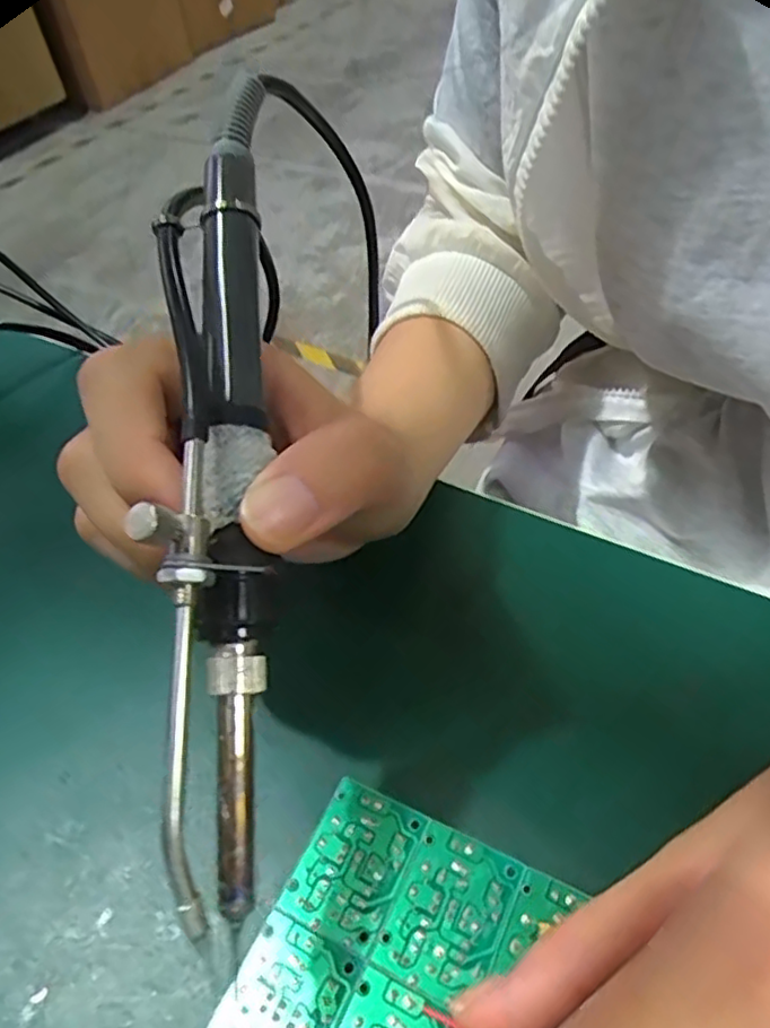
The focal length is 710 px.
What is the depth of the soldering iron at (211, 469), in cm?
15.3
